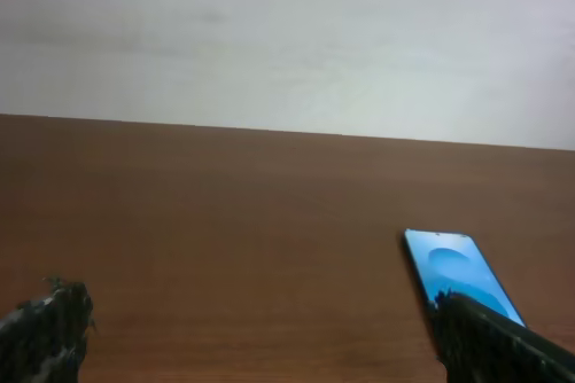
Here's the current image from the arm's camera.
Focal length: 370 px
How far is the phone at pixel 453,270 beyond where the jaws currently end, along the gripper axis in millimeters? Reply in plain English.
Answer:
210mm along the approach axis.
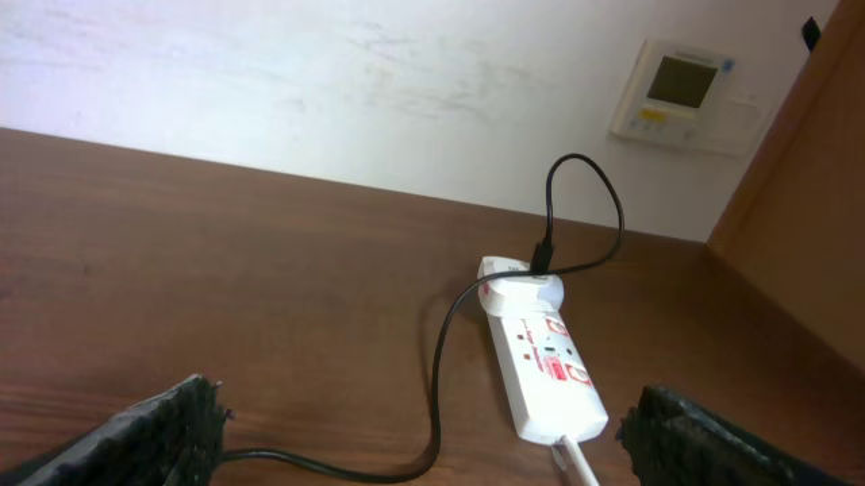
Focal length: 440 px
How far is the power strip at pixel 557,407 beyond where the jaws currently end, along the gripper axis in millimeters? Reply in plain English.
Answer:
156mm along the approach axis.
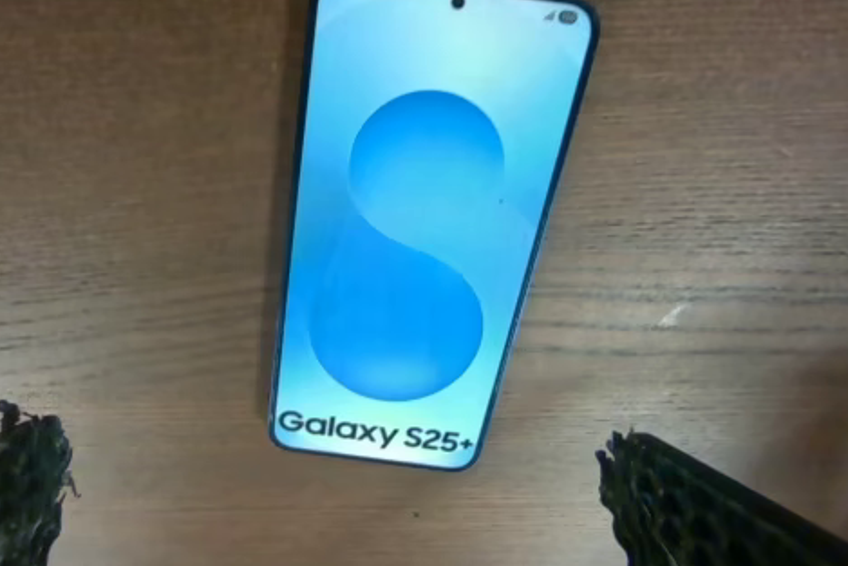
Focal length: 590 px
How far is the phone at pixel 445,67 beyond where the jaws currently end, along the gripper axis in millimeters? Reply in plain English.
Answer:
91mm along the approach axis.
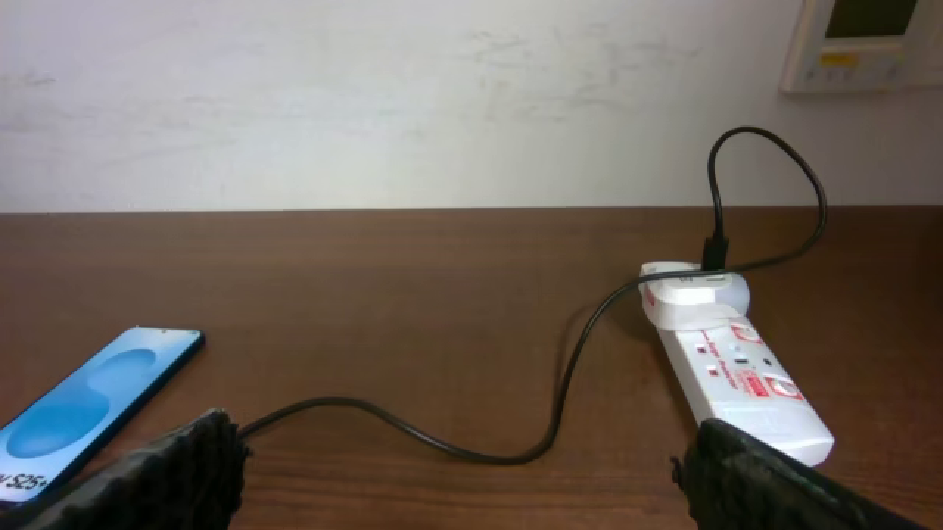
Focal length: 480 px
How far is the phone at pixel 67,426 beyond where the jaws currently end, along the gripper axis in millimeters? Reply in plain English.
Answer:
164mm along the approach axis.
